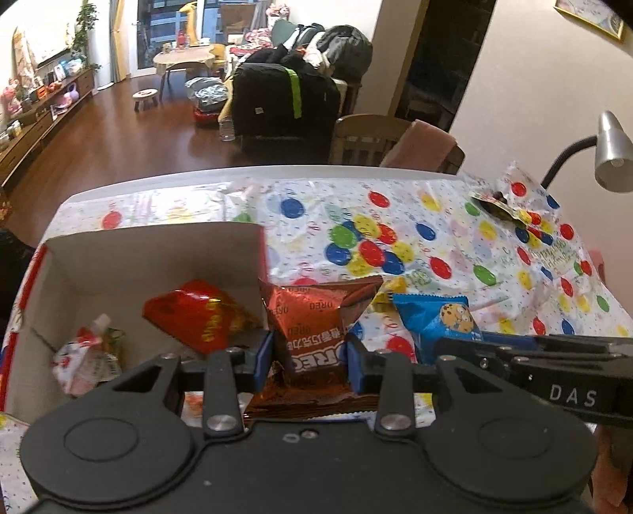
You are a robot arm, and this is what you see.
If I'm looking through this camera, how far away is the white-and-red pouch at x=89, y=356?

0.227 metres

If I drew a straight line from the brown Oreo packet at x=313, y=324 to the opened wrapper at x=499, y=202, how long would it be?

0.695 metres

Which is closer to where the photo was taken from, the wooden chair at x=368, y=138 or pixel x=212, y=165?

the wooden chair at x=368, y=138

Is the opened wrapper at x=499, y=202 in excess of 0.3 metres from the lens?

yep

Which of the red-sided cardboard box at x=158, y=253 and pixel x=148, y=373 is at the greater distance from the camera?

the red-sided cardboard box at x=158, y=253

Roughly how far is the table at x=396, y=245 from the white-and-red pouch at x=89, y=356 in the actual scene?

0.461 metres

